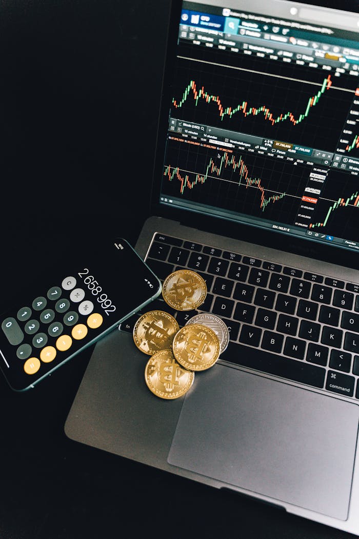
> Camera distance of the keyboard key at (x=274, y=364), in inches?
19.6 in
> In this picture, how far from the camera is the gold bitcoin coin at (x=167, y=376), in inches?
19.2 in
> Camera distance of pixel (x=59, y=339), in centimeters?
49.3 cm
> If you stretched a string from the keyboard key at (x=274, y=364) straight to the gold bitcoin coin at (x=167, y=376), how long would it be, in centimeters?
8.9 cm
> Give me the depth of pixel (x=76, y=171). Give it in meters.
0.582 m
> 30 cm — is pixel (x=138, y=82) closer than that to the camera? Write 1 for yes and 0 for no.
0
